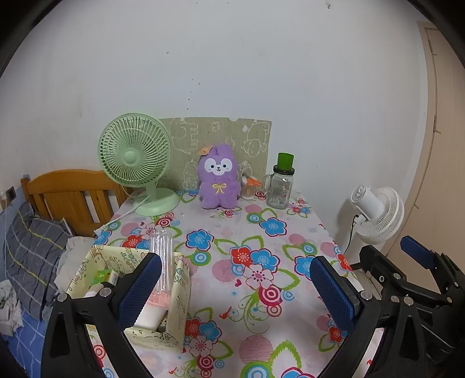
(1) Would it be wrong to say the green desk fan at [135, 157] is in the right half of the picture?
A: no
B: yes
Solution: B: yes
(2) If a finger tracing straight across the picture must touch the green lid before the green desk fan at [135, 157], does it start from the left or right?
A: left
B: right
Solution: B: right
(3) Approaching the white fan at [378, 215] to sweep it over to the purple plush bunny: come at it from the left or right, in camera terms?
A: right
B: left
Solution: A: right
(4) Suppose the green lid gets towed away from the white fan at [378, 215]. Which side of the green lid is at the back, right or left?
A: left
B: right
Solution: B: right
